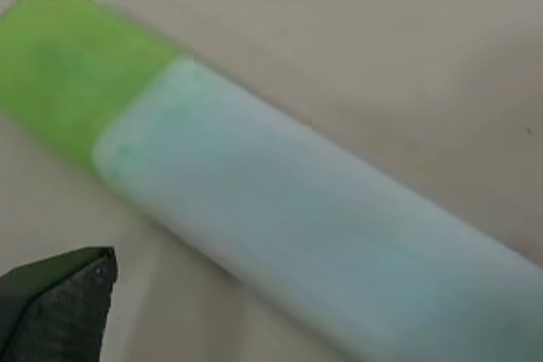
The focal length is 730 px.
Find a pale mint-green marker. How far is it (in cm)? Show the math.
Pixel: (331, 253)
Endpoints: (233, 274), (323, 136)
Size in pixels = √((323 − 233)² + (274 − 136)²) = 165 px
True size ≈ 2.5 cm
Depth = focal length × true size ÷ size in pixels = 730 × 2.5 ÷ 165 = 11.1 cm
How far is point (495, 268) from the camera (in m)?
0.100
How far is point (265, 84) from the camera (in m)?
0.130
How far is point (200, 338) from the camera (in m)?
0.114
